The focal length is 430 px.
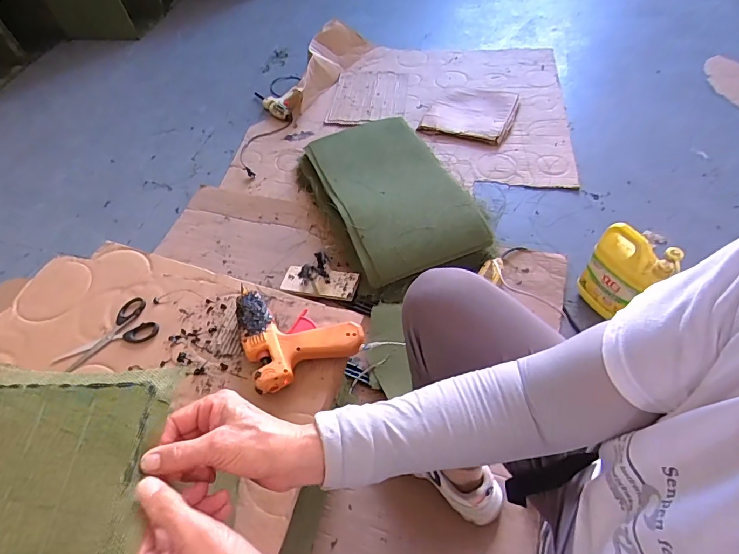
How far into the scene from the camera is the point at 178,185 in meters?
1.379

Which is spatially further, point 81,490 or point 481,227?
point 481,227

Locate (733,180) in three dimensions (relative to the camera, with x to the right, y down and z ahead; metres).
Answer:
(1.002, -0.266, 1.174)

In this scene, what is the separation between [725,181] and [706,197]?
9.3 cm

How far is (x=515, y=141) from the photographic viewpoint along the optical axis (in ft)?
4.376

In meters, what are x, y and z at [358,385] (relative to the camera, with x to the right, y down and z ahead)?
(-0.024, 0.232, 0.911)

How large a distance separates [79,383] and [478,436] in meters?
0.335

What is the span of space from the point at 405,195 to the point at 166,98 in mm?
1161

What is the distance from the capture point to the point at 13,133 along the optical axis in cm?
168.6

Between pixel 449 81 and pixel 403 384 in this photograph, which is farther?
pixel 449 81

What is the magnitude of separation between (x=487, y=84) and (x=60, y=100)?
5.530 feet

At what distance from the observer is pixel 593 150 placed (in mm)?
1299

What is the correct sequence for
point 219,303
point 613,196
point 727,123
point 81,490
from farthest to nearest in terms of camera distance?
point 727,123
point 613,196
point 219,303
point 81,490

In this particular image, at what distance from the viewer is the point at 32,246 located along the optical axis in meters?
1.273

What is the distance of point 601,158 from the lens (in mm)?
1273

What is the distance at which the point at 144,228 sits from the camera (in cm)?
127.6

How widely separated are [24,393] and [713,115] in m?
1.800

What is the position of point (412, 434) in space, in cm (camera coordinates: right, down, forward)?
(3.6, 13.1, 35.7)

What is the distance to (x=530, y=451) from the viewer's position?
15.06 inches

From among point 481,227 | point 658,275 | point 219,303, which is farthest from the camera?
point 481,227

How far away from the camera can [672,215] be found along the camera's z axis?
1118mm

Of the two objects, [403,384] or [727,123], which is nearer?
[403,384]

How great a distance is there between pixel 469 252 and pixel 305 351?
593 millimetres
